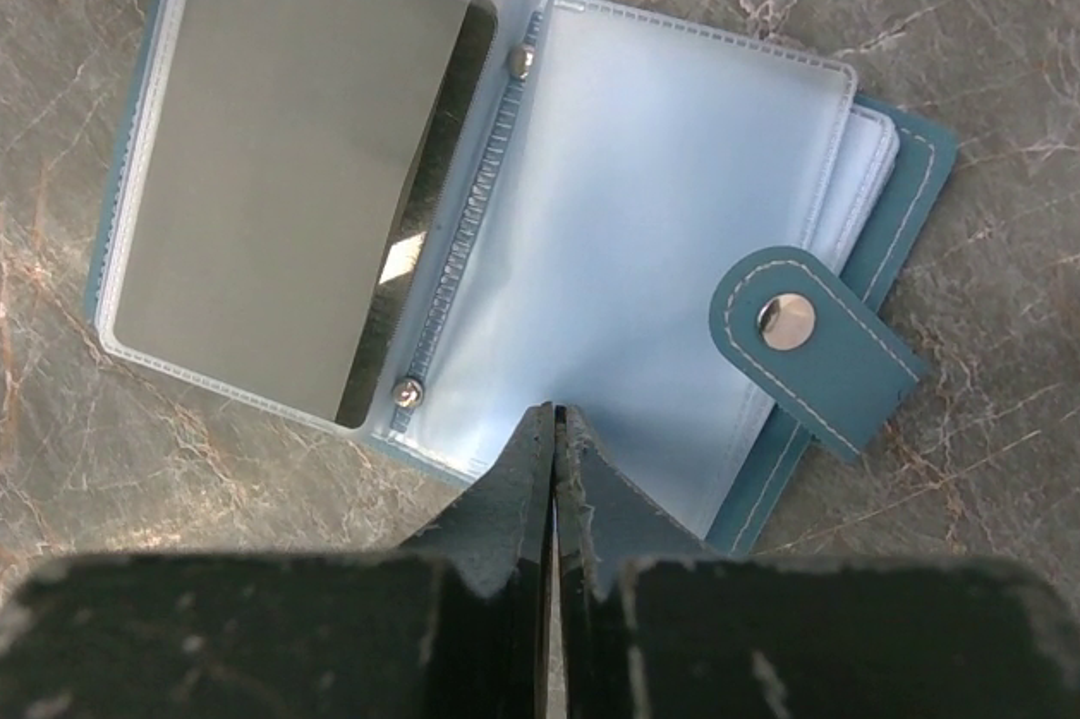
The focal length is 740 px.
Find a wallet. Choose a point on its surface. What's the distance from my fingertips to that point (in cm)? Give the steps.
Where the fingertips would meet: at (555, 420), depth ≈ 15.0 cm
Wallet: at (493, 196), depth ≈ 14.3 cm
Forward = object depth - fingertip depth = 14.3 - 15.0 = -0.7 cm
Right of the fingertips ≈ -1.2 cm
Down from the fingertips ≈ -4.4 cm
Straight-line distance = √(forward² + right² + down²) = √((-0.7)² + (-1.2)² + (-4.4)²) = 4.6 cm
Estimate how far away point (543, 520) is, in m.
0.088
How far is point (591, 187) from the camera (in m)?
0.137
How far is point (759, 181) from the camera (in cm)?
13.1
